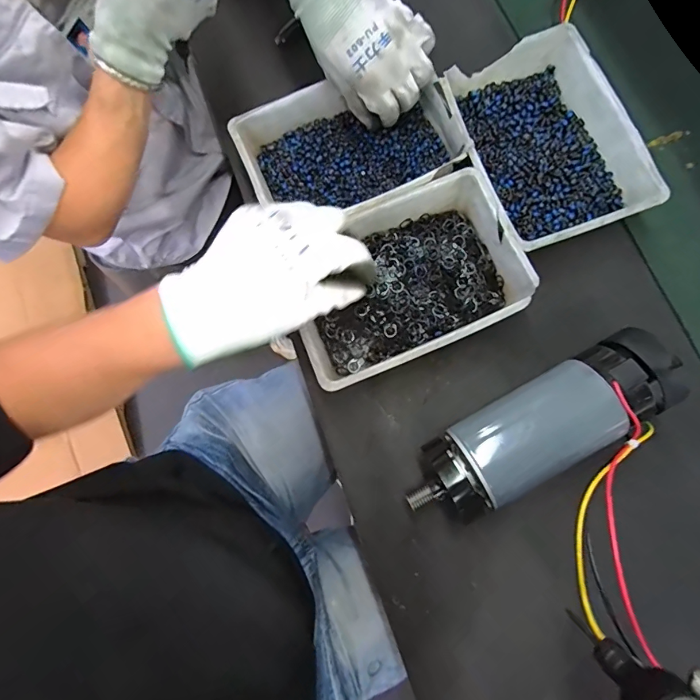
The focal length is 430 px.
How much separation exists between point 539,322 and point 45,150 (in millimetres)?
503

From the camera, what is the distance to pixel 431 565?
1.199ft

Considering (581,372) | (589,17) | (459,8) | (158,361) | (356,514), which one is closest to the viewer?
(158,361)

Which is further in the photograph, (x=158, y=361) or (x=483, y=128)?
(x=483, y=128)

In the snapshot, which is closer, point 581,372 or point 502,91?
point 581,372

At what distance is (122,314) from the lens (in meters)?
0.302

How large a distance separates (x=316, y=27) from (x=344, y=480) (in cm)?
40.0

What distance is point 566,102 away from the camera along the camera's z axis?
44.3cm

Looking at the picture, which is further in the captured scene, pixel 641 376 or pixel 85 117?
pixel 85 117

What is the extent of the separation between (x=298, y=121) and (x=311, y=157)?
4.0cm

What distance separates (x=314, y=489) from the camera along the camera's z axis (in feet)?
1.849

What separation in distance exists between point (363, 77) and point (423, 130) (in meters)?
0.099

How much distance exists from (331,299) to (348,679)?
1.442ft

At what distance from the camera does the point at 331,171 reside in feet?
1.468

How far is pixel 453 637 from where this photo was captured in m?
0.352

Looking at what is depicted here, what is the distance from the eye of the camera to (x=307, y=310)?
12.36 inches

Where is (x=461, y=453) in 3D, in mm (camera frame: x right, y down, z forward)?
(89, 83, 342)

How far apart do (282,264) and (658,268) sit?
1.220ft

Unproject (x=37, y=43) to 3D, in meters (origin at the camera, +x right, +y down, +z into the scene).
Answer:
(-0.287, -0.281, 0.391)

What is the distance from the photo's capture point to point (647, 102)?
613 millimetres

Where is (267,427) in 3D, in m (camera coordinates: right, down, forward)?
(-0.104, 0.097, 0.536)

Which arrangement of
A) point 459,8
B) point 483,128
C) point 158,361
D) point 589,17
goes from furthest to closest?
point 589,17, point 459,8, point 483,128, point 158,361

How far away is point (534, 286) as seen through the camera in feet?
1.183
